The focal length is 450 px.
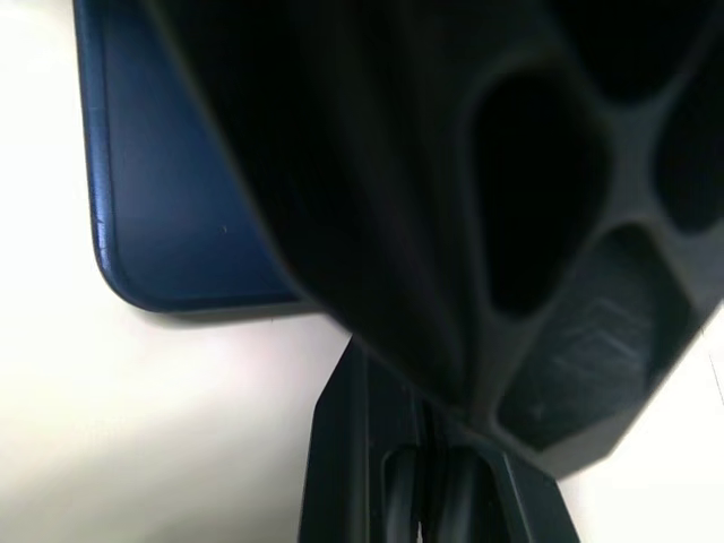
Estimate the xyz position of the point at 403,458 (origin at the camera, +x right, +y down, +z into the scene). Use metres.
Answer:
(0.006, 0.025, 0.060)

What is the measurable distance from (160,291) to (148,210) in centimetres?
1.8

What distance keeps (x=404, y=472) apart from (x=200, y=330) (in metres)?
0.063

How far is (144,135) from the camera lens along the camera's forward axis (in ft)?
0.343

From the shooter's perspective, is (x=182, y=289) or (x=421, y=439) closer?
(x=421, y=439)

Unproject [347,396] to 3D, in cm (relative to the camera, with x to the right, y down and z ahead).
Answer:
(-0.1, 1.9, 6.6)

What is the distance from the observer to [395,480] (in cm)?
6.0

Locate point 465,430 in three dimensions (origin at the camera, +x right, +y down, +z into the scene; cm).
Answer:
(1.5, 2.2, 6.2)

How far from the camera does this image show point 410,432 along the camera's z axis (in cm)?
6.2

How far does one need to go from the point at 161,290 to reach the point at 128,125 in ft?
0.133

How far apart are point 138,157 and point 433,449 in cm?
9.0

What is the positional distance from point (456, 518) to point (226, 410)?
0.199 ft

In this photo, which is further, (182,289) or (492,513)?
(182,289)

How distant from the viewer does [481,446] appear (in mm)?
60

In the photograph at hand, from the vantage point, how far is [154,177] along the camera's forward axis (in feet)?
0.337

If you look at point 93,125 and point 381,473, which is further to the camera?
point 93,125

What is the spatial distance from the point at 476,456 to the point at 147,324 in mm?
78

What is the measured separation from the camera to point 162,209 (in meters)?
0.101

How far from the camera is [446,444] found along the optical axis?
0.061 metres

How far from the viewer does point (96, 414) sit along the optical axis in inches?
3.74

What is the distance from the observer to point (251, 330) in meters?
0.108
